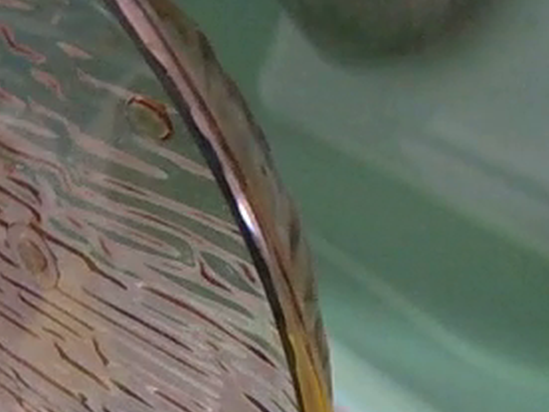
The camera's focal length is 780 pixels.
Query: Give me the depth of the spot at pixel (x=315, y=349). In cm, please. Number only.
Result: 7.8
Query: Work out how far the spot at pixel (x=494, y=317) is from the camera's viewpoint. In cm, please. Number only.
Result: 37.2
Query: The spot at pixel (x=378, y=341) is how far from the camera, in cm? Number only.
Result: 20.9
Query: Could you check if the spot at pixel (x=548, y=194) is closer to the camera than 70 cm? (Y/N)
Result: Y
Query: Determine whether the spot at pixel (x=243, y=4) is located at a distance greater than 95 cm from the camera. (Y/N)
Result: N
